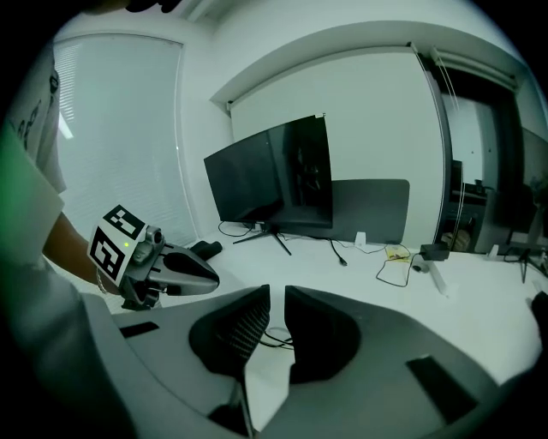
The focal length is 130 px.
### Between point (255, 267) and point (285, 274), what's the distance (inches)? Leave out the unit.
4.8

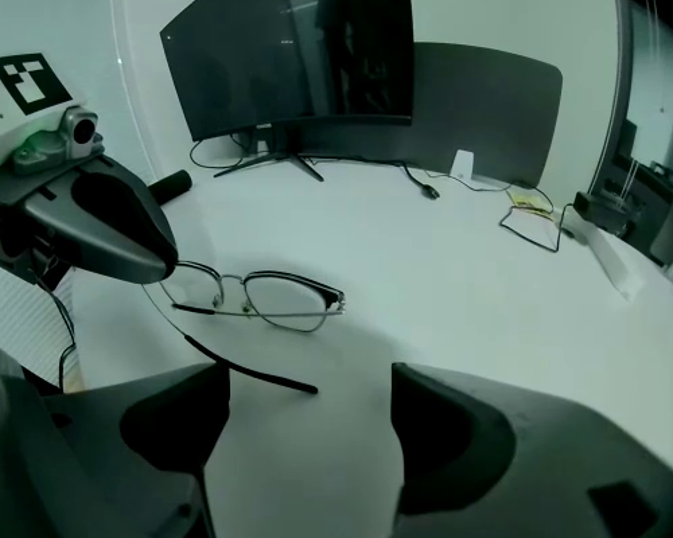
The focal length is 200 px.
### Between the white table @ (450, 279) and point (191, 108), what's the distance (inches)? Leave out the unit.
28.7

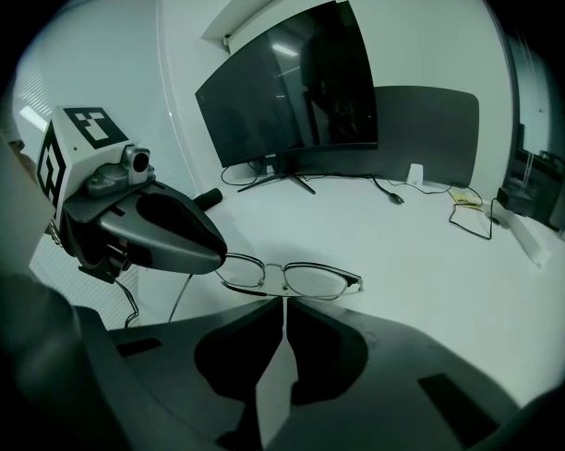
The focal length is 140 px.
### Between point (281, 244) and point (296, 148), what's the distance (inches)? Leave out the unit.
11.7

